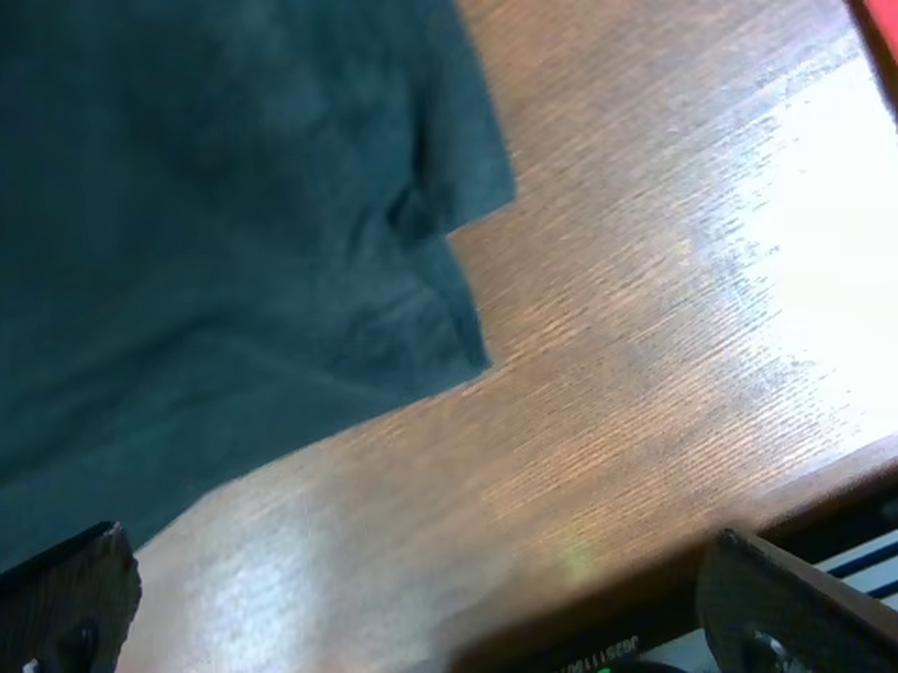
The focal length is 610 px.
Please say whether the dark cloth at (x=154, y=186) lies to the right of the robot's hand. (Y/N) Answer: N
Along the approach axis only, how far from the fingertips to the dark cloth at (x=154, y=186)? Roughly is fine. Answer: 0.15 m
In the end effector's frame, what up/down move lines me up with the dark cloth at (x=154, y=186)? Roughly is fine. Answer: up 0.03 m
